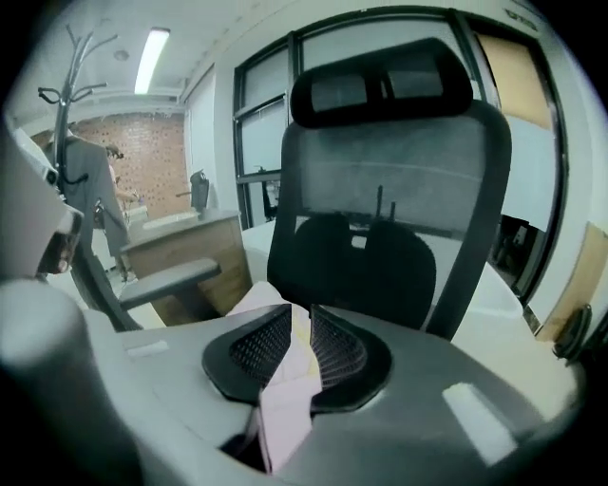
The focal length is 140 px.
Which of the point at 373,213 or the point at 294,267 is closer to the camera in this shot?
the point at 373,213

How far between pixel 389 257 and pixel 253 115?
2.022 meters

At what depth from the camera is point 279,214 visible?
367 mm

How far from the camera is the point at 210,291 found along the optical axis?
559 millimetres

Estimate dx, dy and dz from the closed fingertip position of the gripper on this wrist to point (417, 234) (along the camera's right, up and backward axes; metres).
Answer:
(0.194, 0.065, -0.094)

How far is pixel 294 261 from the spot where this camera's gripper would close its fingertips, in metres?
0.248

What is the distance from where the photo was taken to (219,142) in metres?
1.400

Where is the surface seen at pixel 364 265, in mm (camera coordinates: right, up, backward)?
(114, -44, -257)

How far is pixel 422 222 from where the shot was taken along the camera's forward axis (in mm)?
196

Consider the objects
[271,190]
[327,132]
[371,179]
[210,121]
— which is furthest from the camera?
[271,190]

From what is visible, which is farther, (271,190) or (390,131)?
(271,190)

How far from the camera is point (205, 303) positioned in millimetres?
338

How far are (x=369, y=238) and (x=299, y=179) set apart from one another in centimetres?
20.9

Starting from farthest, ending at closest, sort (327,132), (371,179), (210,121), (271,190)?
(271,190) > (210,121) > (327,132) > (371,179)

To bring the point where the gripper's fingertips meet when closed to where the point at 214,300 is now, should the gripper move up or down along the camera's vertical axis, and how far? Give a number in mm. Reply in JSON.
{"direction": "down", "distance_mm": 220}

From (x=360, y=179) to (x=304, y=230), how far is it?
6.33 inches

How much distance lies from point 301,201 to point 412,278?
276 mm

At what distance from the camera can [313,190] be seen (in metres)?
0.310

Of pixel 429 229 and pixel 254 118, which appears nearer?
pixel 429 229

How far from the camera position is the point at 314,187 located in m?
0.307

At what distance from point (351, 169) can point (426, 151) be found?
5.48 inches

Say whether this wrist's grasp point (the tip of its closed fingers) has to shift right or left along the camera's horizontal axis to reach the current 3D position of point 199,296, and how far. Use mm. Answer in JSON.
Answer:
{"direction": "left", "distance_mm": 272}

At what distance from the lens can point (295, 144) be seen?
0.326 meters

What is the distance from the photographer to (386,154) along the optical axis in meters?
0.213

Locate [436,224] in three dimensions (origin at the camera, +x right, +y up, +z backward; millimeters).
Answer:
(215, 29, -182)

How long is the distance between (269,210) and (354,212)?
221.9 centimetres

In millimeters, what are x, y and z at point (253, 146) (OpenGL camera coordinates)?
(-615, 1157, -1490)
